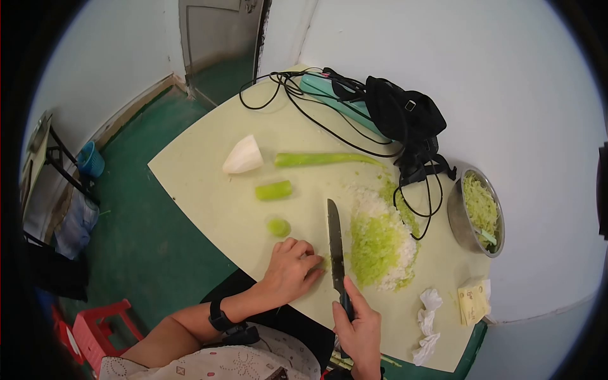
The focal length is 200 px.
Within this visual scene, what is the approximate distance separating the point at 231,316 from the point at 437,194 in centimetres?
57.3

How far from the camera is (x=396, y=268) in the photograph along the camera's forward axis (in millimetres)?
340

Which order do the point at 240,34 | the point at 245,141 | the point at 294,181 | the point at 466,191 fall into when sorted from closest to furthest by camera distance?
the point at 245,141, the point at 294,181, the point at 466,191, the point at 240,34

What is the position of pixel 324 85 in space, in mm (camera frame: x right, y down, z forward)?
(21, -299, 491)

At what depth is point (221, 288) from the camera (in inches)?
18.00

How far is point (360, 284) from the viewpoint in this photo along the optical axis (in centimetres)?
33.7

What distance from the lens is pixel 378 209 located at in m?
0.374

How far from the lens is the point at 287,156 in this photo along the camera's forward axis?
38.6 cm

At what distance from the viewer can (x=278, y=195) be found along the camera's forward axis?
1.162 feet

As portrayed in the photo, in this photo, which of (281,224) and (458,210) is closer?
(281,224)

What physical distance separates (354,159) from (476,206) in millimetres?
401

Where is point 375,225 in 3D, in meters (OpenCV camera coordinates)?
(0.115, 0.067, 0.365)

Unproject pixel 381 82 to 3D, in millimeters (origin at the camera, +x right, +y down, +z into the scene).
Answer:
(127, -214, 324)

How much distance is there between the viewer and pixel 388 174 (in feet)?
1.551

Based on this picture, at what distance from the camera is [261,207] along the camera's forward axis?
354 millimetres

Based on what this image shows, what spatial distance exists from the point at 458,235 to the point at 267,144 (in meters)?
0.545

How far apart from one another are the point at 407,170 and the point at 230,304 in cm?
48.4

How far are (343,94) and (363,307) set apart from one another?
489 millimetres

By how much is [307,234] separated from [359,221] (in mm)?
107

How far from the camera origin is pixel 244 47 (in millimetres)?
623

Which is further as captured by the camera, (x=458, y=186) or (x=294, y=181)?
(x=458, y=186)

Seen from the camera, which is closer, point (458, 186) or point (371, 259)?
point (371, 259)

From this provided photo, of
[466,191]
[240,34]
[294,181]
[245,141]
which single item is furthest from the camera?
[240,34]
